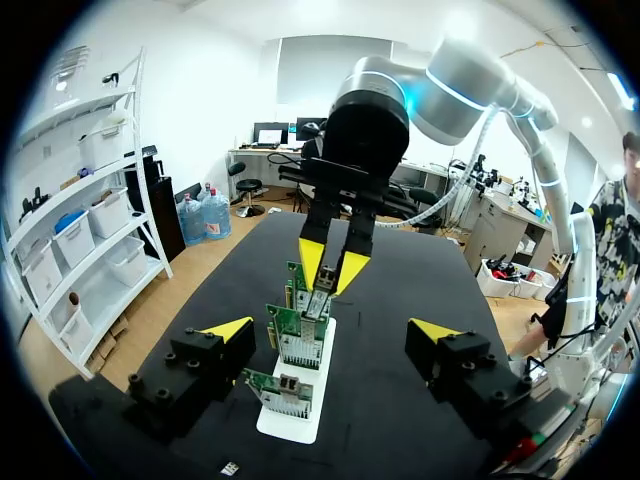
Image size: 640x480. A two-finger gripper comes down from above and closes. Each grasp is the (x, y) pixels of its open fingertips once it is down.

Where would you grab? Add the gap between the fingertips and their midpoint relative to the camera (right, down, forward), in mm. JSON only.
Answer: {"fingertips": [[257, 306], [338, 317]], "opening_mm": 82, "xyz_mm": [-33, 68, 198]}

